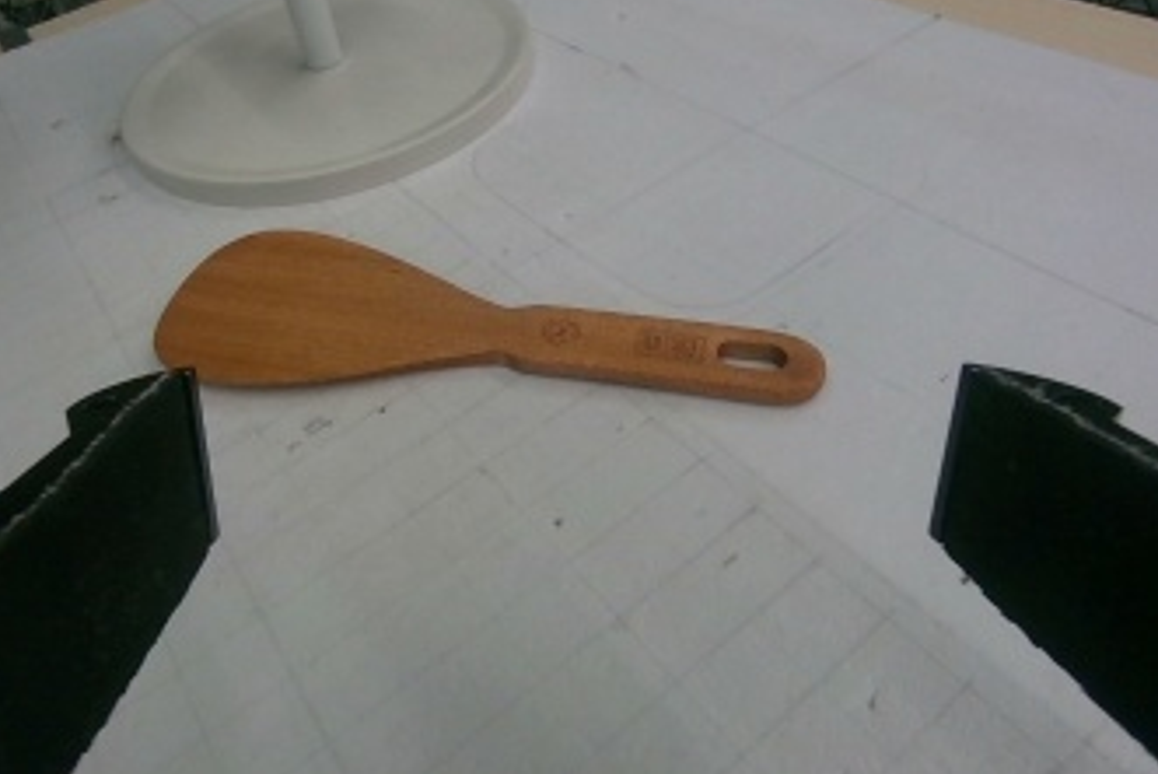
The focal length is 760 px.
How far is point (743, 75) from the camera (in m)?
0.342
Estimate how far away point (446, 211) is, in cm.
30.4
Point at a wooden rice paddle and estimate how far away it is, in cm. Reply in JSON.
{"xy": [327, 316], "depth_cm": 26.1}
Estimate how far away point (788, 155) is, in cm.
29.7
